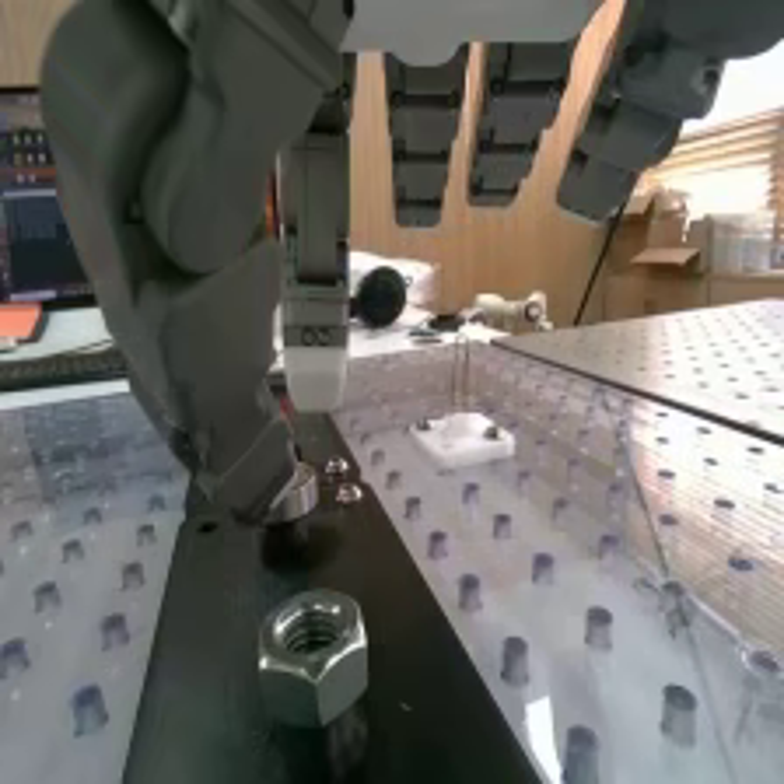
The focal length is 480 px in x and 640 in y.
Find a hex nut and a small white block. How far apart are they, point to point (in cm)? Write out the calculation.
Hex nut: pixel (316, 656), depth ~ 7.9 cm
Small white block: pixel (463, 439), depth ~ 22.0 cm
Offset in the image plane ~ 4.7 cm
Depth offset = 22.0 - 7.9 = 14.1 cm
Straight-line distance = sqrt(offset in the image plane**2 + depth offset**2) = sqrt(4.7**2 + 14.1**2) = 14.9 cm
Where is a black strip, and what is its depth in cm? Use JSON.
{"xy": [411, 638], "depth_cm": 10.9}
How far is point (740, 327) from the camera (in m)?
0.449
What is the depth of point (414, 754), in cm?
8.4
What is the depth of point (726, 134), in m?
2.684
